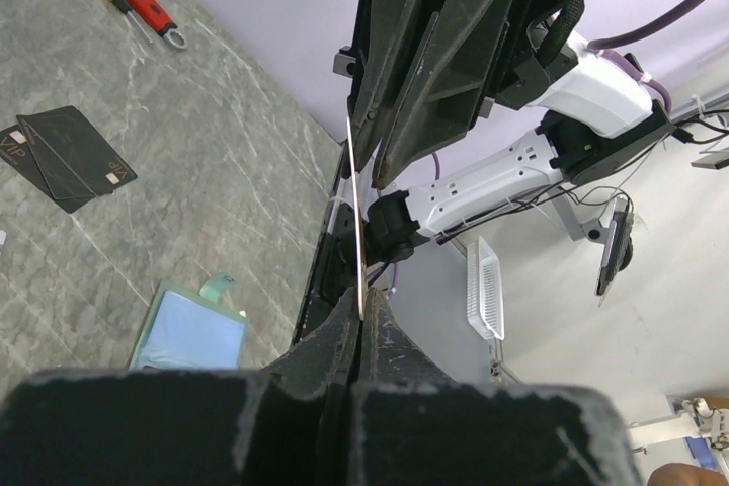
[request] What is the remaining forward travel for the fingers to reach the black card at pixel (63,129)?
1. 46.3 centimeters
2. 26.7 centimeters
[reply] 2. 26.7 centimeters
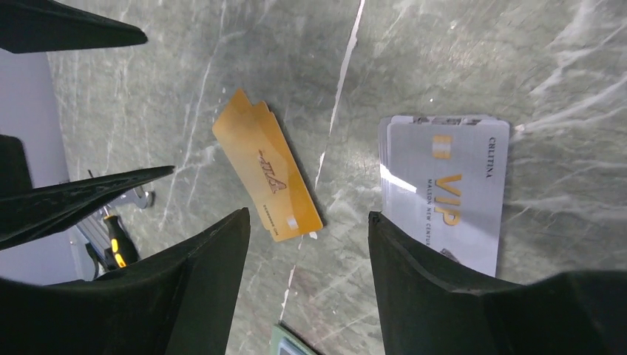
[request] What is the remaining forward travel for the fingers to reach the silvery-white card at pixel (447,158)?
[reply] 2.3 centimeters
